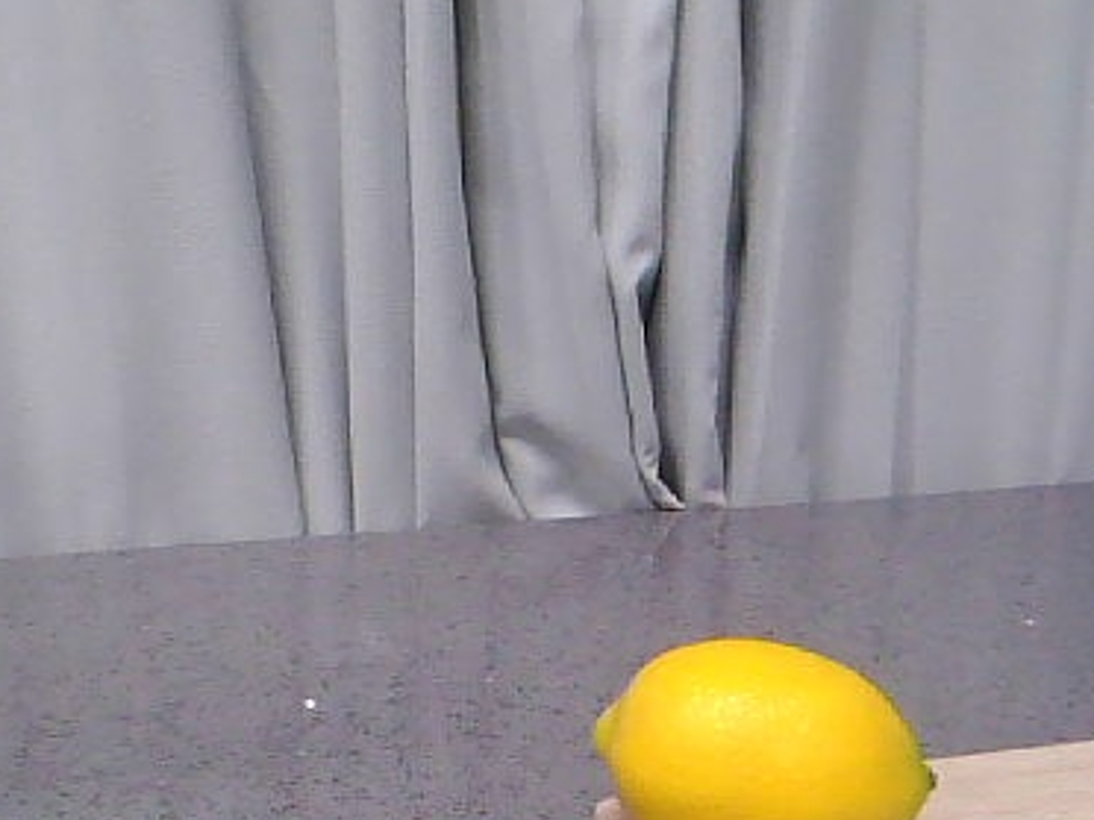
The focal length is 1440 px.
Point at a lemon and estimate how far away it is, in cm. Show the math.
Pixel: (757, 756)
Opposite edges: (604, 756), (921, 756)
Apparent size = 921 − 604 = 317 px
True size ≈ 8.5 cm
Distance = focal length × true size / apparent size = 1440 × 8.5 / 317 = 38.6 cm
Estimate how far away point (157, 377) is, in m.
0.70
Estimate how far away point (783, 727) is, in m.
0.38
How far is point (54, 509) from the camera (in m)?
0.72
